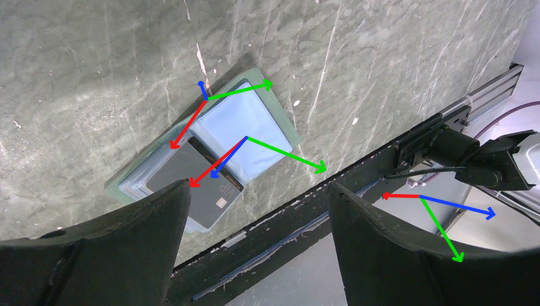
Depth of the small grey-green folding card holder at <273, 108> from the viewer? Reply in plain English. 0.25 m from the camera.
